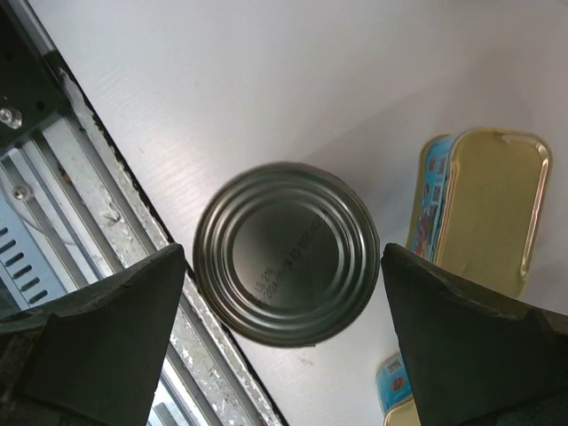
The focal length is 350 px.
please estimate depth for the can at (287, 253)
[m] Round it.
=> 0.14
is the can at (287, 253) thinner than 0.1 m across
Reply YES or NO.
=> YES
